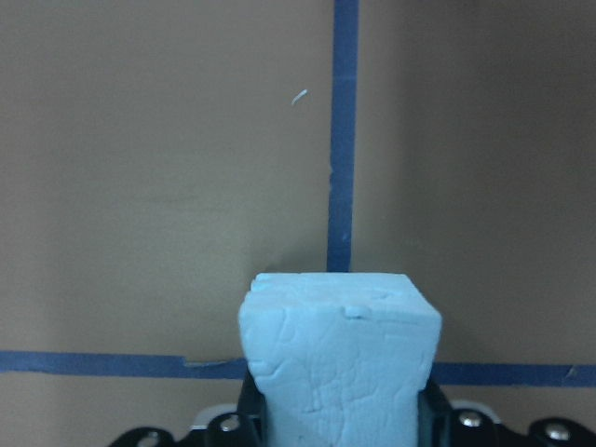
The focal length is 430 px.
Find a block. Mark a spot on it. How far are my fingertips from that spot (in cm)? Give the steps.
Where the fingertips would meet: at (333, 380), depth ≈ 16.0 cm
Block: at (340, 345), depth ≈ 12.7 cm
Forward = object depth − fingertip depth = 12.7 − 16.0 = -3.3 cm
Right of the fingertips ≈ -0.1 cm
Down from the fingertips ≈ -2.2 cm
Distance = √(forward² + right² + down²) = √((-3.3)² + (-0.1)² + (-2.2)²) = 4.0 cm
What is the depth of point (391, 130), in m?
0.174
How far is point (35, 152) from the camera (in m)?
0.176
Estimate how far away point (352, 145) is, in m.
0.175
